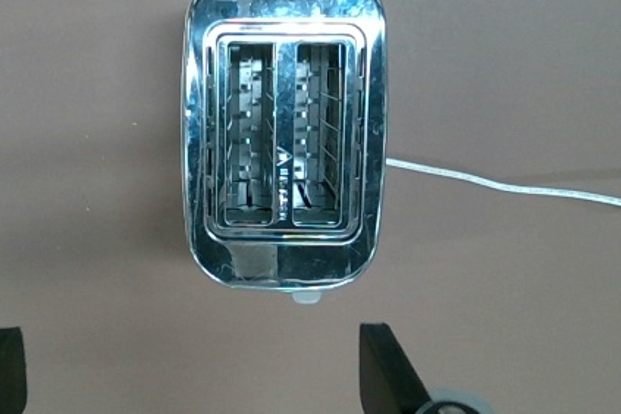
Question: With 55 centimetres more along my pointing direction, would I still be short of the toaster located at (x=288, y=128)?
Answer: nope

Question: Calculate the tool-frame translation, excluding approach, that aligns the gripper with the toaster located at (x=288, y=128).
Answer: right 0.056 metres, up 0.030 metres

